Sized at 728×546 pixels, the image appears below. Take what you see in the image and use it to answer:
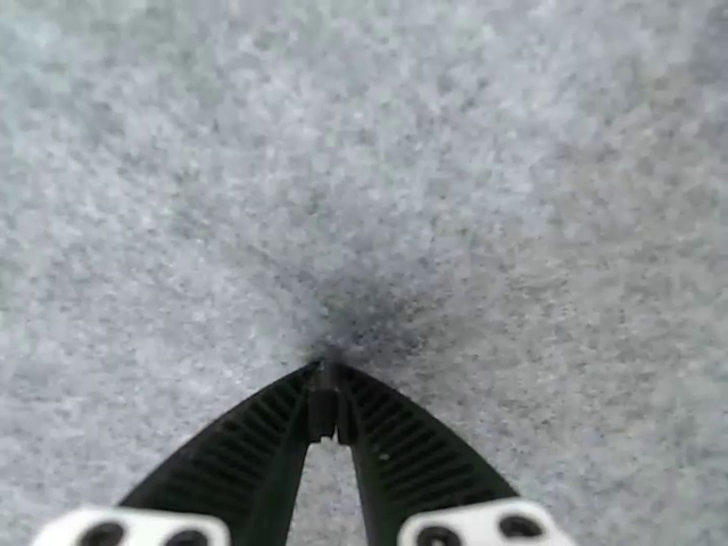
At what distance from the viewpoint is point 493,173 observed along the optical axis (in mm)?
97

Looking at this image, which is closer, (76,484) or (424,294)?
(424,294)

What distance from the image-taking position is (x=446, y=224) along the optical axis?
0.333ft

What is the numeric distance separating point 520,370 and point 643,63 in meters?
0.066

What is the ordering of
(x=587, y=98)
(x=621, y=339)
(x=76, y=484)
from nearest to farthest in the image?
(x=587, y=98) → (x=621, y=339) → (x=76, y=484)

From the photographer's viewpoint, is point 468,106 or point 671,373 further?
point 671,373

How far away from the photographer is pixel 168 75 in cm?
9.0

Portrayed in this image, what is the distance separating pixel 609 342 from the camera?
0.114 m

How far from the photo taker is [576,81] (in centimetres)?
8.9

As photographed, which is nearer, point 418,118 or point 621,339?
point 418,118

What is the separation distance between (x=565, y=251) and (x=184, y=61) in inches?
3.13

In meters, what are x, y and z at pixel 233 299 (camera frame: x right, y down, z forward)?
(-0.025, 0.007, 0.110)

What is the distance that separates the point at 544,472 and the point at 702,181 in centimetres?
7.9

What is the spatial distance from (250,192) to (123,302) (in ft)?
0.125

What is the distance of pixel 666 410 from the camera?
0.122 metres

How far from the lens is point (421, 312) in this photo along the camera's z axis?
110mm

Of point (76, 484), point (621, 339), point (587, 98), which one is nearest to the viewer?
point (587, 98)

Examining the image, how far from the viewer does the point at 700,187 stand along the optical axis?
97 mm

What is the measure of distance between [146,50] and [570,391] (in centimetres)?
11.2

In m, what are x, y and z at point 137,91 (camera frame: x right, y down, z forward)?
(-0.038, -0.031, 0.092)

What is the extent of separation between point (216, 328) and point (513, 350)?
66mm

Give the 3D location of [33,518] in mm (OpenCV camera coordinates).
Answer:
(-89, 70, 144)

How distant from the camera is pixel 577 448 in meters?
0.128
